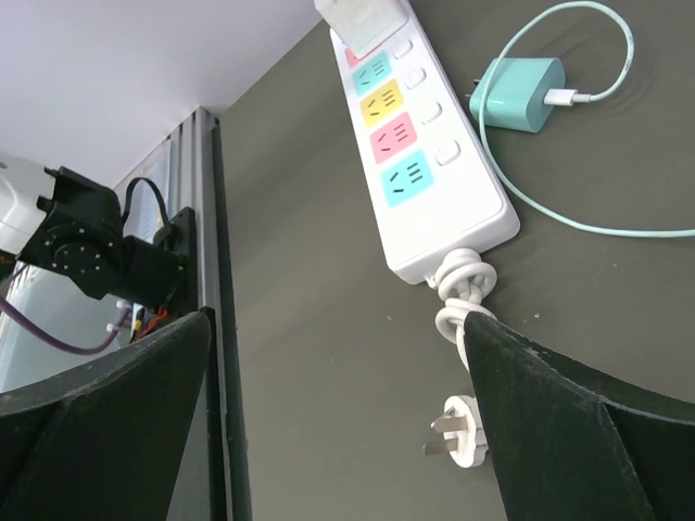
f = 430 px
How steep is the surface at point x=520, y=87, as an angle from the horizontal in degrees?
roughly 1 deg

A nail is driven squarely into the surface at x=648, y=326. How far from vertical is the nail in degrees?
roughly 0 deg

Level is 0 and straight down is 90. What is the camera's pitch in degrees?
roughly 45 deg

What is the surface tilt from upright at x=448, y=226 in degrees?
roughly 88 deg

